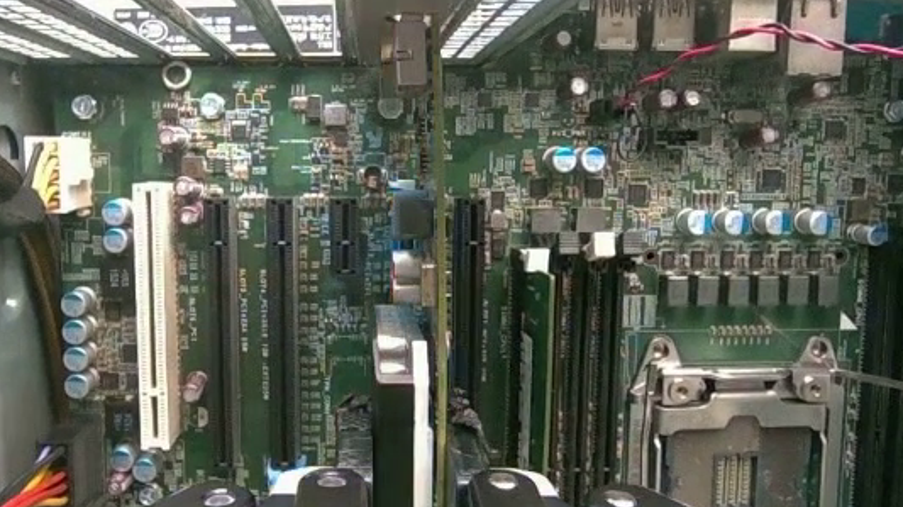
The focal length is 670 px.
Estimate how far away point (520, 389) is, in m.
0.22
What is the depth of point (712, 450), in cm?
22.9
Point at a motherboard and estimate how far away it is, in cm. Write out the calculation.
Position in the image: (661, 243)
Edges: (63, 246), (863, 300)
Apparent size = √((863 - 63)² + (300 - 246)²) = 802 px
True size ≈ 27.3 cm
Depth = focal length × true size / apparent size = 670 × 27.3 / 802 = 22.8 cm
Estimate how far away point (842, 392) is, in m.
0.23
